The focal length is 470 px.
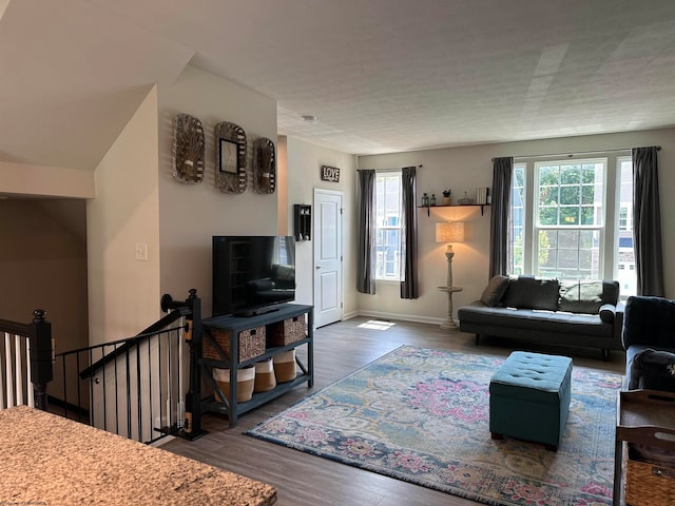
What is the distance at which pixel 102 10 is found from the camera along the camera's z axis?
260cm

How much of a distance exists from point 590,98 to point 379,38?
246cm

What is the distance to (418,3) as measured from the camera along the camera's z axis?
8.32 ft

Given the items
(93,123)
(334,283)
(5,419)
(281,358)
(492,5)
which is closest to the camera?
(5,419)

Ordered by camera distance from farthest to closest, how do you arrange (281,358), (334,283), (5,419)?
(334,283), (281,358), (5,419)

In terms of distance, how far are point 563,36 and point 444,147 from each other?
401 centimetres

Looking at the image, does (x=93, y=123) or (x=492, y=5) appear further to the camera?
(x=93, y=123)

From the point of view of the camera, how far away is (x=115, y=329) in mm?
3725

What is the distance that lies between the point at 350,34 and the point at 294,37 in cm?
36

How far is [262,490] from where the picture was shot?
3.11 feet

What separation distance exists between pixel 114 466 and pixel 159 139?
9.11 ft

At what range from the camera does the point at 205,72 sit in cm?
365

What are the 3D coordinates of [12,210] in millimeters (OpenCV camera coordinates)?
(-3234, -425, 4625)

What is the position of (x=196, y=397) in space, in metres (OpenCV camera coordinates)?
(-1.02, 1.05, 3.38)

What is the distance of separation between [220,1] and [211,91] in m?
1.29

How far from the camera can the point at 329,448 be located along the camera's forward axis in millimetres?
3121

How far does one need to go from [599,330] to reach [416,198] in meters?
3.18

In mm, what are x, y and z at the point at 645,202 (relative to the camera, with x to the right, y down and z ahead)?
(3763, -611, 5676)

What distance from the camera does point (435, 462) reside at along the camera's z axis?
2938 millimetres

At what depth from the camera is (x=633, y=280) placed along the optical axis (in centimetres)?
595

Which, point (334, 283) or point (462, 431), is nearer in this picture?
point (462, 431)

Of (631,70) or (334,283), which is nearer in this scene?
(631,70)

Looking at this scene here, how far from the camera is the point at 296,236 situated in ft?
20.4
